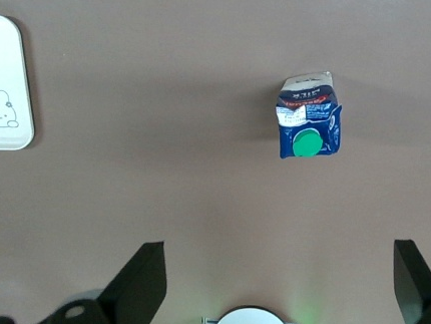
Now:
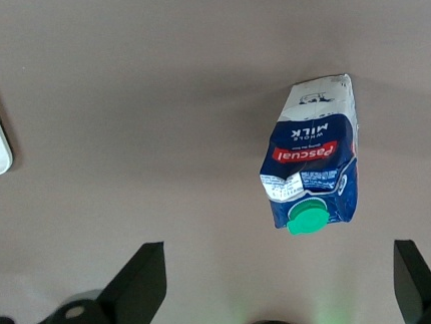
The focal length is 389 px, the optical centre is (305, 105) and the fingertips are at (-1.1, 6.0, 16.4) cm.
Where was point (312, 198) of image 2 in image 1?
[310, 128]
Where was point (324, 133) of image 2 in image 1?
[317, 93]
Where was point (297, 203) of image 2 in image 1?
[300, 131]
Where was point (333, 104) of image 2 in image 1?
[322, 81]
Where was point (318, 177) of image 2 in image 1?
[317, 108]
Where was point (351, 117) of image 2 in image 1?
[334, 92]
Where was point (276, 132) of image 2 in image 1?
[280, 95]
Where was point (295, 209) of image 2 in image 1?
[298, 135]
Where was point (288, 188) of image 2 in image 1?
[296, 116]
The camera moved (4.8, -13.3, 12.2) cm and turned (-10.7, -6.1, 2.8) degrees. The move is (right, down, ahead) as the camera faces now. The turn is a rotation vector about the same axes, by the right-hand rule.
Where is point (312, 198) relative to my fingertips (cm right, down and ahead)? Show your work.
Match in image 1: (310, 128)
Lens distortion: small
Corrected for the turn = (310, 128) rotated by (10.7, 6.1, -2.8) degrees = (351, 54)
Disparity in y = 54 − 198 = -144 px
Pixels from centre = 54 − 105 = -51 px
Depth = (focal length × move down − pixels from centre × move ahead) / disparity = (389 × (-13.3) − (-51) × 12.2) / (-144) = (-5173.7 − (-622.2)) / (-144) = -4551.5 / (-144) = 31.6 cm
Right of the camera = (x − centre x) × depth / focal length = (312 − 305) × 31.6 / 389 = 0.6 cm
Down from the camera = (y − centre y) × depth / focal length = (198 − 105) × 31.6 / 389 = 7.6 cm
From the fingertips = (right, down, depth) − fingertips = (0.6, 7.6, 31.6) − (-1.1, 6.0, 16.4) = (1.7, 1.6, 15.2) cm
Between the fingers? no
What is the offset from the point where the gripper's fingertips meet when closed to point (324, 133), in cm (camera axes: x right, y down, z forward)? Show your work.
Match in image 1: (317, 93)
Lens distortion: small
Corrected for the turn = (317, 93) rotated by (10.7, 6.1, -2.8) degrees = (357, 17)
Disparity in y = 17 − 133 = -116 px
Pixels from centre = 17 − 105 = -88 px
Depth = (focal length × move down − pixels from centre × move ahead) / disparity = (389 × (-13.3) − (-88) × 12.2) / (-116) = (-5173.7 − (-1073.6)) / (-116) = -4100.1 / (-116) = 35.3 cm
Right of the camera = (x − centre x) × depth / focal length = (324 − 305) × 35.3 / 389 = 1.7 cm
Down from the camera = (y − centre y) × depth / focal length = (133 − 105) × 35.3 / 389 = 2.5 cm
From the fingertips = (right, down, depth) − fingertips = (1.7, 2.5, 35.3) − (-1.1, 6.0, 16.4) = (2.8, -3.5, 18.9) cm
Between the fingers? no
